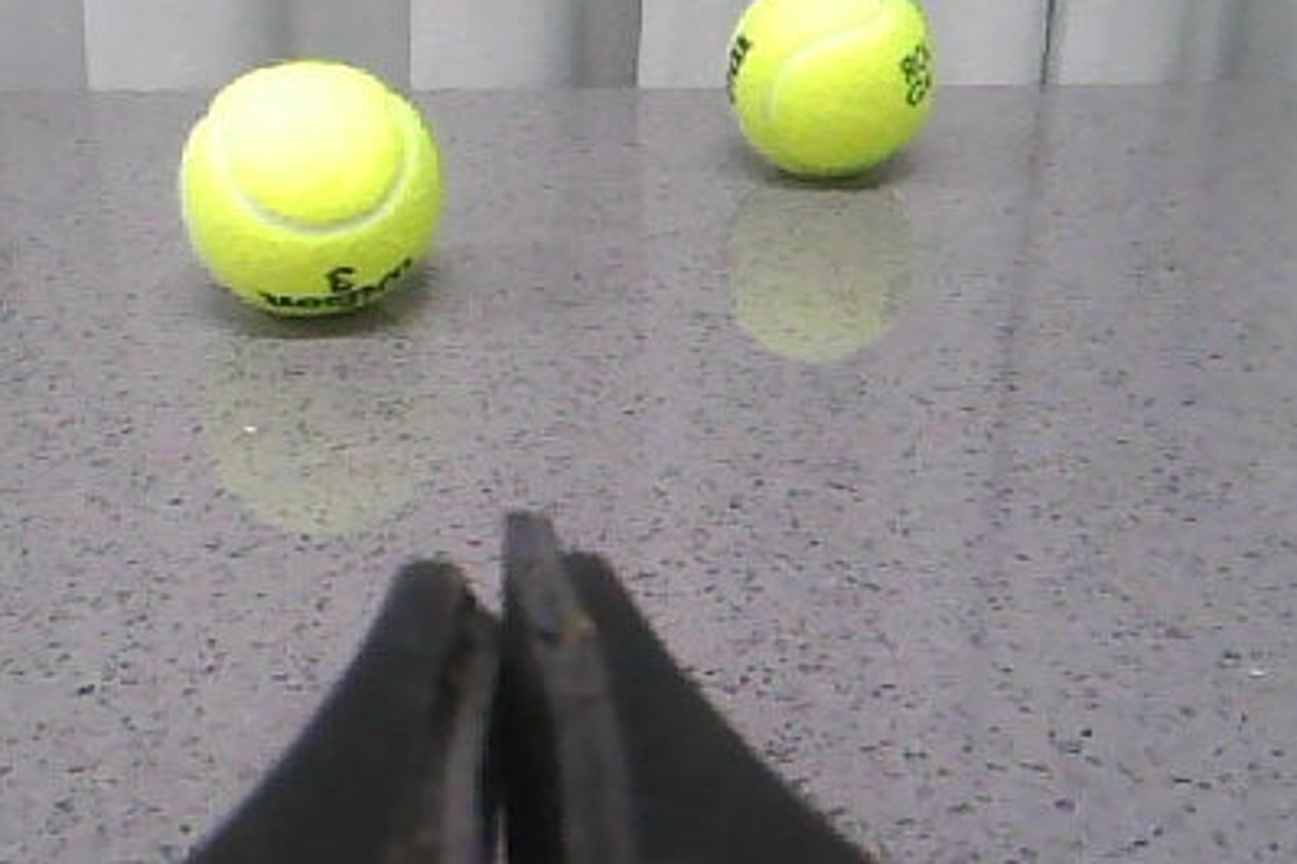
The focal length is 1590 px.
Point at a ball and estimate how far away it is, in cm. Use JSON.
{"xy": [307, 161], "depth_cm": 38.9}
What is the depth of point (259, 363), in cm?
39.9
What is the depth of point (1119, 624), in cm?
28.3
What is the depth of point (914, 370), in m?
0.386
